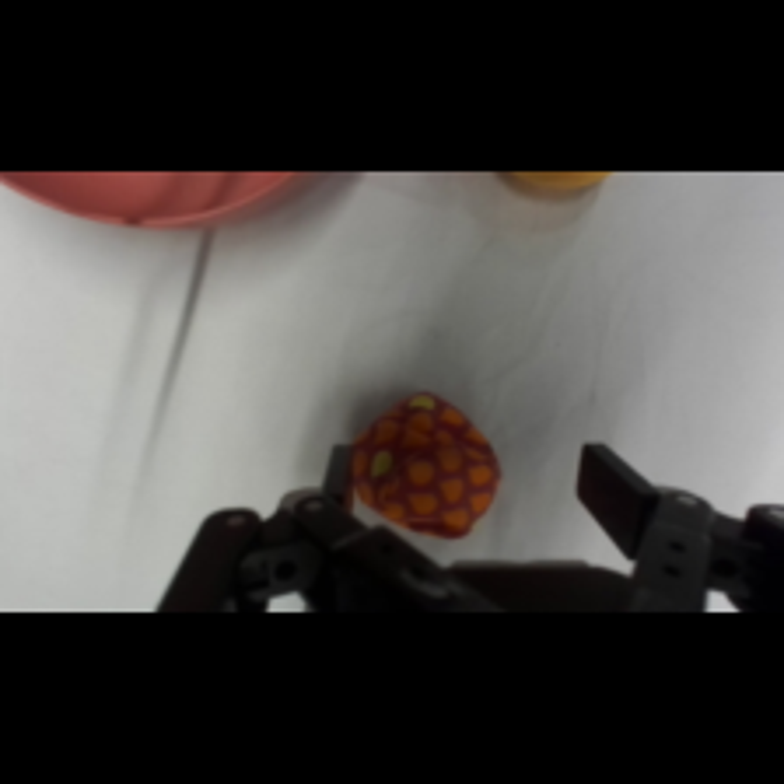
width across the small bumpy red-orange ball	6.0cm.
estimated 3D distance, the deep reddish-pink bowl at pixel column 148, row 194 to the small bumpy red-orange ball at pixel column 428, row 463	17.4cm.
